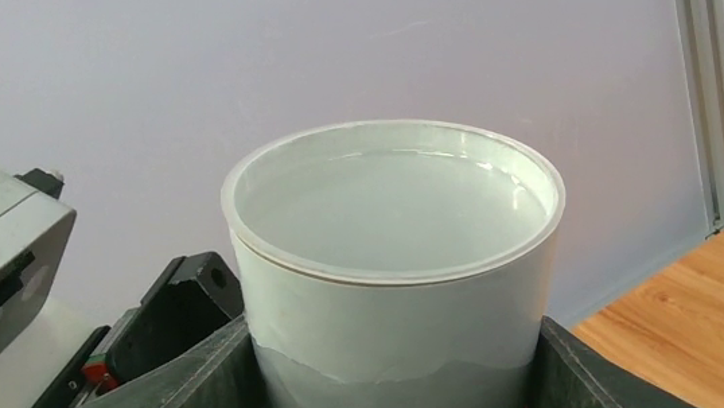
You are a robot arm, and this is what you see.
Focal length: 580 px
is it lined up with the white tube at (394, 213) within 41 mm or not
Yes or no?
Yes
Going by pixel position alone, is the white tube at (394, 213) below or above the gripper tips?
Above
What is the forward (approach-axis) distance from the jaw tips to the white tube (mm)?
14 mm
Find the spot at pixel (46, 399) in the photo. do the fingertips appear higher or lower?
Higher
